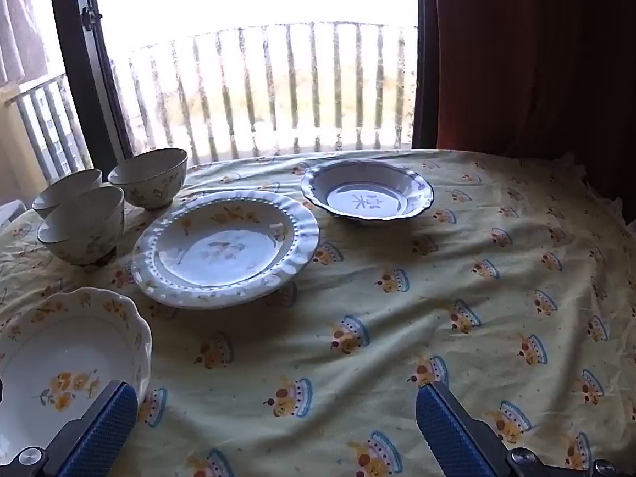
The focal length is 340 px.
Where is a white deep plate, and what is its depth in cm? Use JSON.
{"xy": [228, 247], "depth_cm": 38.8}
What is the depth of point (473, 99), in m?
0.502
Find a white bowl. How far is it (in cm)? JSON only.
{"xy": [69, 222], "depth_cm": 39.8}
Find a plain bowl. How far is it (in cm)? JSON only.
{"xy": [139, 170], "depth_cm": 49.3}
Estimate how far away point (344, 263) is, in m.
0.360
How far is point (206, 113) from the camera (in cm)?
72.2
